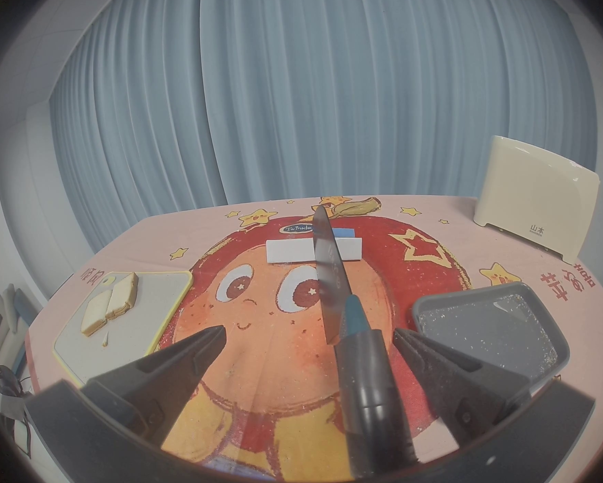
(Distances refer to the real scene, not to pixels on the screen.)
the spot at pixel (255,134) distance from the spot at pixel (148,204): 107.4 cm
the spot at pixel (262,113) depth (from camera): 76.2 cm
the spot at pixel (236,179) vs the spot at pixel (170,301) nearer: the spot at pixel (170,301)
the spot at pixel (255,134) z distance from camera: 79.7 cm
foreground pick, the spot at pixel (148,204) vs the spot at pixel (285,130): the spot at pixel (285,130)
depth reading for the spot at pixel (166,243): 33.0 cm
